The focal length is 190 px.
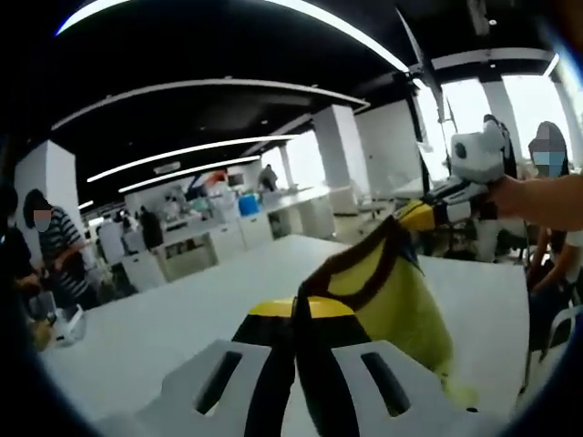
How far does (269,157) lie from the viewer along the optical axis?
18.468ft

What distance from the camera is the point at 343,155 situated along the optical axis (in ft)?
12.759

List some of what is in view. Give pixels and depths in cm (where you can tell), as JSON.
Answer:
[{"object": "white table", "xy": [164, 319], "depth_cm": 46.3}, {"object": "yellow garment", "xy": [392, 300]}, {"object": "seated person", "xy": [549, 146]}]

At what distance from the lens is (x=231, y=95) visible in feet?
8.659

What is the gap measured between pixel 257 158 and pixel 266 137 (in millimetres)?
830

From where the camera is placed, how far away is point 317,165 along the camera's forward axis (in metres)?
4.972

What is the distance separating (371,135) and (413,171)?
4.529 ft

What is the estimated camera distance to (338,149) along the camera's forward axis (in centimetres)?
395.9

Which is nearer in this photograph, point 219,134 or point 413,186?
point 413,186

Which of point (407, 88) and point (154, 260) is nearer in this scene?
point (407, 88)

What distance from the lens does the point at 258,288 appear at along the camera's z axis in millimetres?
628

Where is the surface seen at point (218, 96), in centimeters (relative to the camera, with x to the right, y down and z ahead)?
(-132.8, -192.5, 254.7)

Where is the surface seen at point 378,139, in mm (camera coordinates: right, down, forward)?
(1925, -1812, 4178)

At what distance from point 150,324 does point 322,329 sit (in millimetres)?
698

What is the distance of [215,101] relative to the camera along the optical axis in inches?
104.86

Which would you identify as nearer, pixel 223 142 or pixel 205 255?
pixel 205 255

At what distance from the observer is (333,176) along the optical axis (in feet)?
13.918

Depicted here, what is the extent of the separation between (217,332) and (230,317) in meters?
0.071
